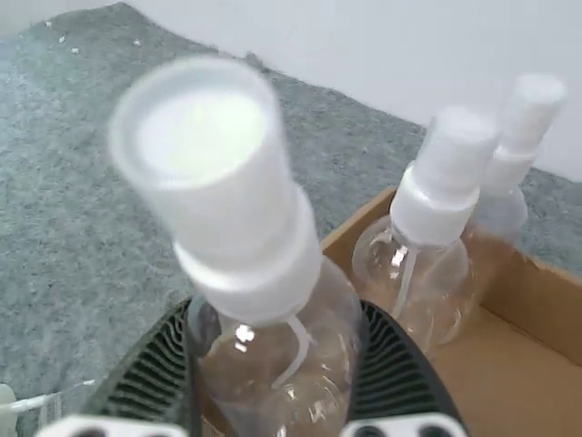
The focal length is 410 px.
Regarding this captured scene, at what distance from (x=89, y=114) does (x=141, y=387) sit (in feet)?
1.105

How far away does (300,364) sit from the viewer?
0.314 ft

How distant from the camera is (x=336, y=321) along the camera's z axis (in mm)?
97

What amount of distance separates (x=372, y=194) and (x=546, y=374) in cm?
15.3

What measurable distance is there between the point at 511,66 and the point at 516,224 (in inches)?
7.44

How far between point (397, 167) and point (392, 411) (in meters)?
0.264

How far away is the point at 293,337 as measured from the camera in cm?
9.2

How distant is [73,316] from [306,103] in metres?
0.264

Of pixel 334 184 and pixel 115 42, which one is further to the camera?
pixel 115 42

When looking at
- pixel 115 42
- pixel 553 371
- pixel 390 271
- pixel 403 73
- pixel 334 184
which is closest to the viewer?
pixel 390 271

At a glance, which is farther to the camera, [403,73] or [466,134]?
[403,73]

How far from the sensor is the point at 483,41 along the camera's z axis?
0.304m

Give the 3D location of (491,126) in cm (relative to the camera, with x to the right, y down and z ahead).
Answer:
(4.9, -2.4, 10.5)

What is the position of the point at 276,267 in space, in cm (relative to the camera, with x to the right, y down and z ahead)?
(-0.4, 0.9, 7.3)

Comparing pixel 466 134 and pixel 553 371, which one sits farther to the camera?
pixel 553 371

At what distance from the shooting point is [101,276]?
0.798 ft

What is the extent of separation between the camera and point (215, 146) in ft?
0.188

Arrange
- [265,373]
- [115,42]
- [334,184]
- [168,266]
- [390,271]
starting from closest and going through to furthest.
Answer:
[265,373]
[390,271]
[168,266]
[334,184]
[115,42]

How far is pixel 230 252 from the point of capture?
0.067m

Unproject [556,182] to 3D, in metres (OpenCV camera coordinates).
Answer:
(0.200, -0.029, 0.322)

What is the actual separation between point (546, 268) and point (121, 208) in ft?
0.841

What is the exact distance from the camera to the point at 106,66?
0.419m

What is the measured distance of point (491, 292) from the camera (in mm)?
227
